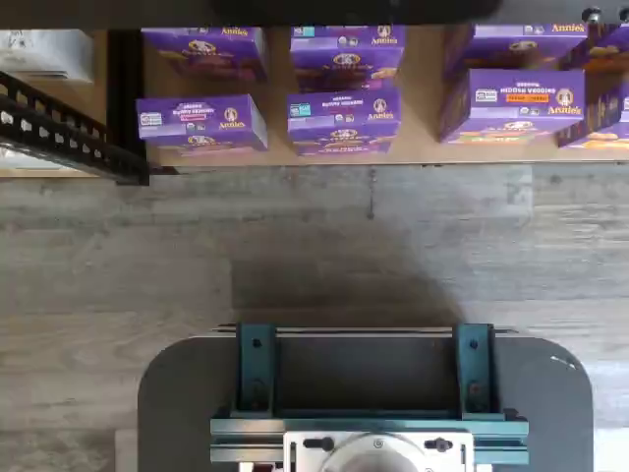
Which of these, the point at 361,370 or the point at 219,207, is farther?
the point at 219,207

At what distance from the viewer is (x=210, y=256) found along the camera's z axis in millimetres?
1009

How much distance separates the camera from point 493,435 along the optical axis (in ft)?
1.969

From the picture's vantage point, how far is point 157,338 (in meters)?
1.013

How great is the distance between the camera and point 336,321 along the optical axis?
1.001 meters

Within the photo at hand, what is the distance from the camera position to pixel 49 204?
1.018 meters

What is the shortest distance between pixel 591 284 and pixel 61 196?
0.902 m

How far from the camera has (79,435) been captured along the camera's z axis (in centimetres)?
101.7

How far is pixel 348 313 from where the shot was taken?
1000mm

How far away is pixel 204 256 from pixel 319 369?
16.15 inches

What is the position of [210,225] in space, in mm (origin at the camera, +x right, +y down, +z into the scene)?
(-191, -36, 1009)

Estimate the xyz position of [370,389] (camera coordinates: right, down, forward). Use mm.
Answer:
(53, 161, 669)

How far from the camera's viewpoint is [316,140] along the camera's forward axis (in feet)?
2.588

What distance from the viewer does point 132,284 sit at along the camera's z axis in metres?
1.014

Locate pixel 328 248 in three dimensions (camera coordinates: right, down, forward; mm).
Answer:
(10, 3, 1001)

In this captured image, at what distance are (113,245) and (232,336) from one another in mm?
439

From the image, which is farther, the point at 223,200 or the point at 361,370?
the point at 223,200

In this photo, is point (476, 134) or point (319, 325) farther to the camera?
point (319, 325)

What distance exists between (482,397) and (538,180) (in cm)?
48.5

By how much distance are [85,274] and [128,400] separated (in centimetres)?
22.6

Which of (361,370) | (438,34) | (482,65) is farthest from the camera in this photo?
(438,34)

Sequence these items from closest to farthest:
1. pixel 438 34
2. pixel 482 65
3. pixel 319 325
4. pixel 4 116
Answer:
pixel 4 116 → pixel 482 65 → pixel 438 34 → pixel 319 325

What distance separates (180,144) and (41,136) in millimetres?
181
